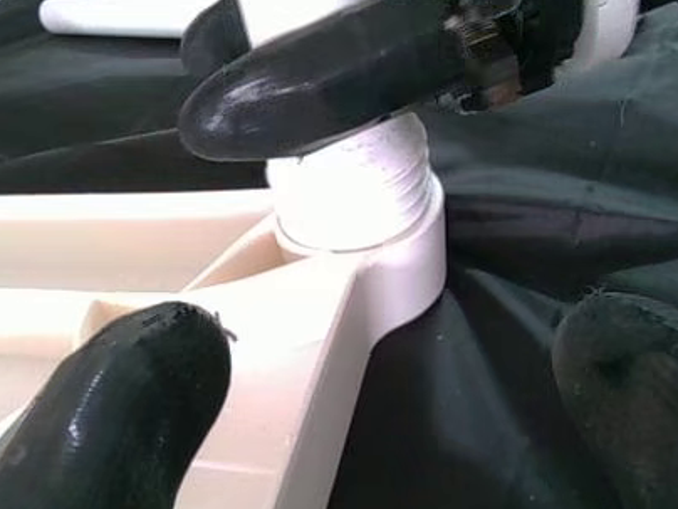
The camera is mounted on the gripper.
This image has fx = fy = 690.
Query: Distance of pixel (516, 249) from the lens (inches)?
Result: 9.5
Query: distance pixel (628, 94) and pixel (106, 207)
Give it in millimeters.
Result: 221
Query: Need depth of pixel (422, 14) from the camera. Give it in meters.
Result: 0.151
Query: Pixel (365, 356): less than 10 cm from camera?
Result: no
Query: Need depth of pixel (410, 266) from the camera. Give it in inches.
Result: 8.0
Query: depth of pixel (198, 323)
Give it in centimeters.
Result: 9.0
